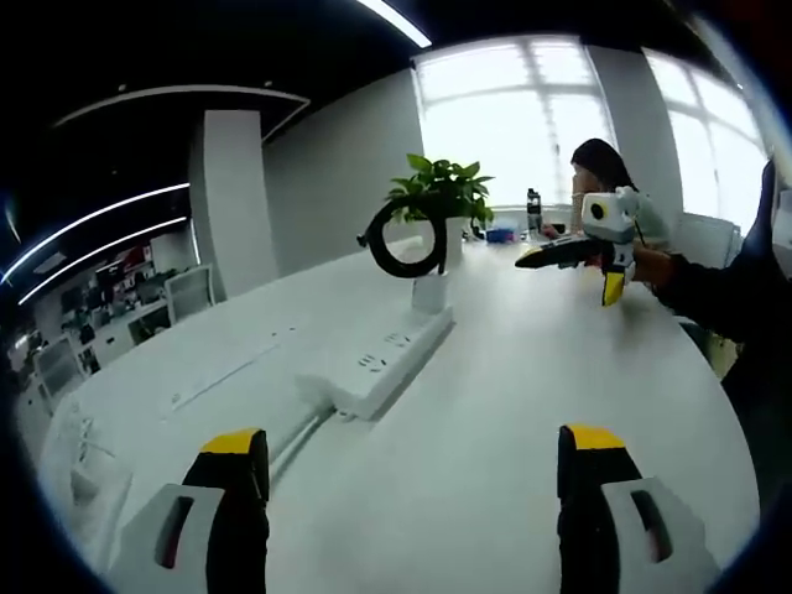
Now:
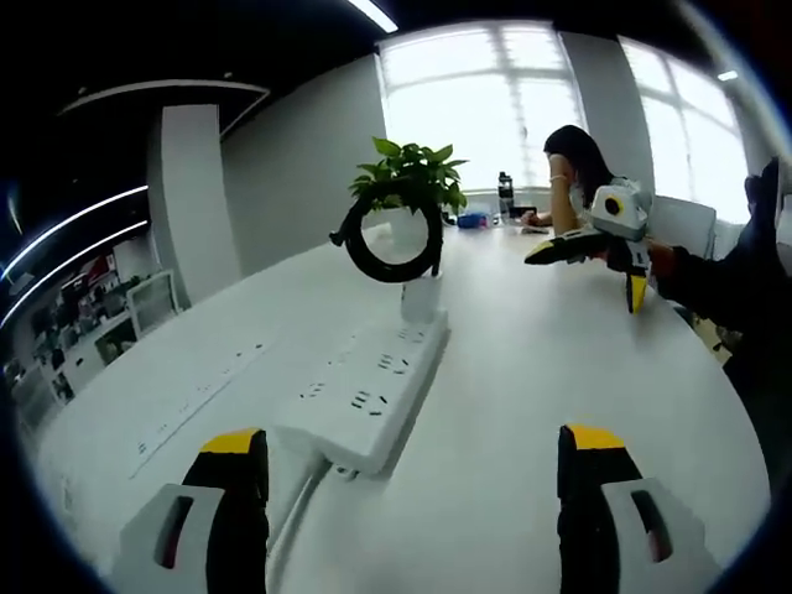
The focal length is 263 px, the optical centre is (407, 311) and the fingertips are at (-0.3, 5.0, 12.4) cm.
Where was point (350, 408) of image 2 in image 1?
[356, 365]
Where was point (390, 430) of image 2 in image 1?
[386, 383]
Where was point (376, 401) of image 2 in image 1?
[378, 363]
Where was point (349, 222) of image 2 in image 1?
[374, 226]
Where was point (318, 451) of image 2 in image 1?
[326, 396]
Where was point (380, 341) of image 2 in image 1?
[389, 325]
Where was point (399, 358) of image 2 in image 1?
[402, 336]
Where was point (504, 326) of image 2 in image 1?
[504, 323]
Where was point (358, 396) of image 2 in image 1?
[364, 358]
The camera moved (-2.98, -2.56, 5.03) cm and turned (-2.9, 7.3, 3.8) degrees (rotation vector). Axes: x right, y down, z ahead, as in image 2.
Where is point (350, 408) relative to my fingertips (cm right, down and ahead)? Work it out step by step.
Same point in image 1: (356, 365)
Lens distortion: too large to triangulate
Depth by eye ≈ 16.2 cm
Right of the camera ≈ -3.7 cm
Down from the camera ≈ 6.4 cm
From the fingertips = (right, down, depth) - fingertips = (-3.7, 6.4, 16.2) - (-0.3, 5.0, 12.4) = (-3.4, 1.4, 3.8) cm
Between the fingers? no
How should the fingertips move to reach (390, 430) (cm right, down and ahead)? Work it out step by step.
Same point in image 1: (386, 383)
Lens distortion: too large to triangulate
Depth by eye ≈ 15.7 cm
Right of the camera ≈ -1.1 cm
Down from the camera ≈ 7.7 cm
From the fingertips = (right, down, depth) - fingertips = (-1.1, 7.7, 15.7) - (-0.3, 5.0, 12.4) = (-0.8, 2.7, 3.3) cm
Between the fingers? no
